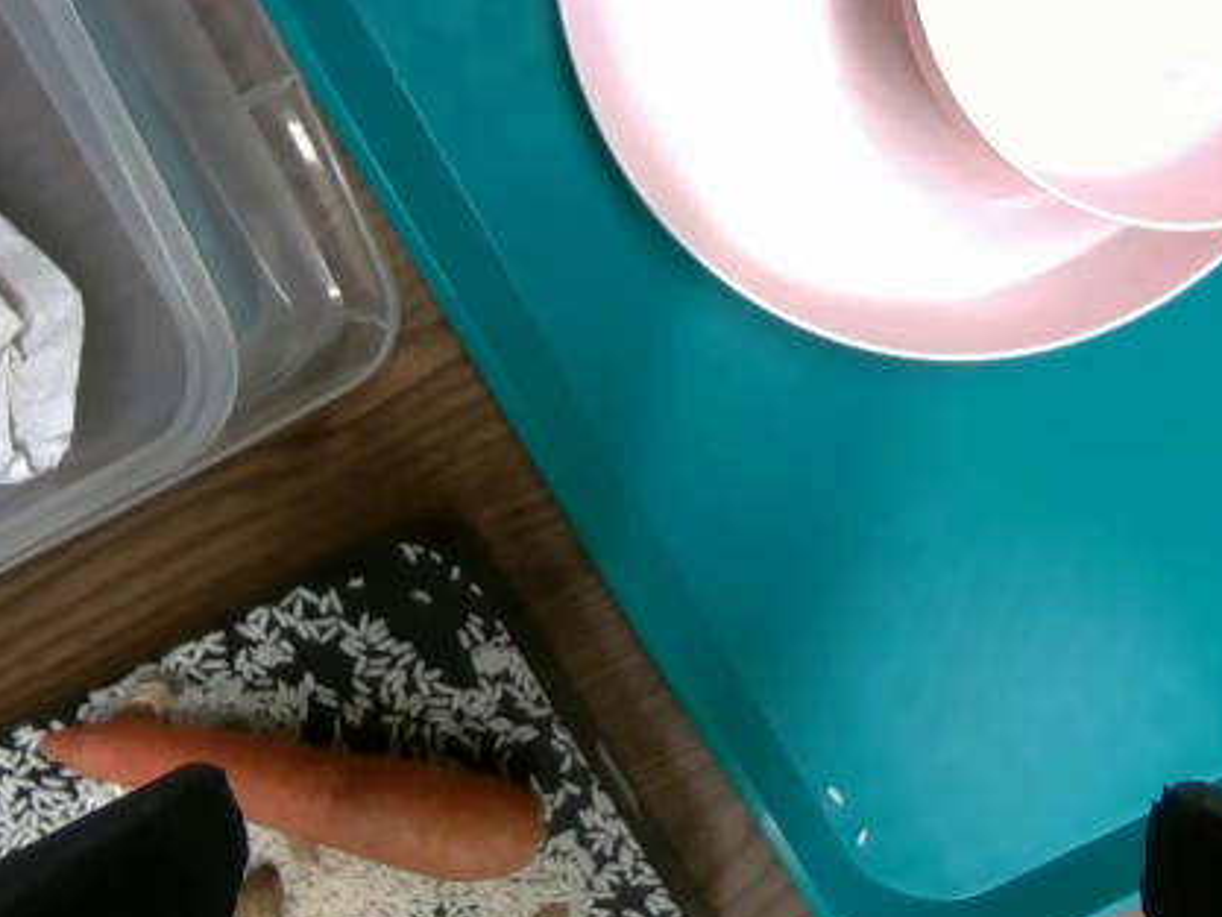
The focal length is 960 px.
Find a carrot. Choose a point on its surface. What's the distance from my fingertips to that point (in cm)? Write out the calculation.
Where the fingertips would meet: at (688, 816), depth ≈ 9.5 cm
Carrot: at (449, 824), depth ≈ 24.6 cm
Ahead = object depth - fingertip depth = 24.6 - 9.5 = 15.1 cm
Right of the fingertips ≈ -6.3 cm
Down from the fingertips ≈ 5.6 cm
Distance = √(ahead² + right² + down²) = √(15.1² + (-6.3)² + 5.6²) = 17.3 cm
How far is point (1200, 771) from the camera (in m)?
0.279
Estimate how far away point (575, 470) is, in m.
0.244
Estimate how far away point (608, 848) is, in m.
0.278
